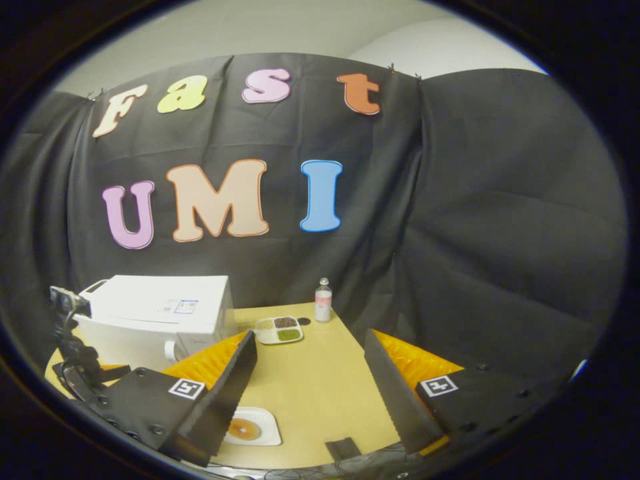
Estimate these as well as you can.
<question>Please tell me the depth of the spot at pixel (214, 204) as seen from the camera. Reply in plain English.</question>
<answer>The scene depth at the spot at pixel (214, 204) is 67.3cm.</answer>
<question>What's the range from the camera to the spot at pixel (469, 242)? Reply in plain English.</question>
<answer>The distance from the camera to the spot at pixel (469, 242) is 59.7cm.</answer>
<question>What is the distance between the camera and the spot at pixel (223, 265)? Reply in plain English.</question>
<answer>Looking through the camera, the spot at pixel (223, 265) is about 73.6cm away.</answer>
<question>depth from camera for the spot at pixel (154, 349)
Reply in plain English.</question>
<answer>The depth of the spot at pixel (154, 349) is 28.2cm.</answer>
<question>Verify: the spot at pixel (263, 250) has smaller depth from the camera than the spot at pixel (215, 177). Answer yes or no.</question>
<answer>No.</answer>
<question>Give me the range from the camera to the spot at pixel (437, 185). Reply in plain English.</question>
<answer>The camera is separated from the spot at pixel (437, 185) by 73.6cm.</answer>
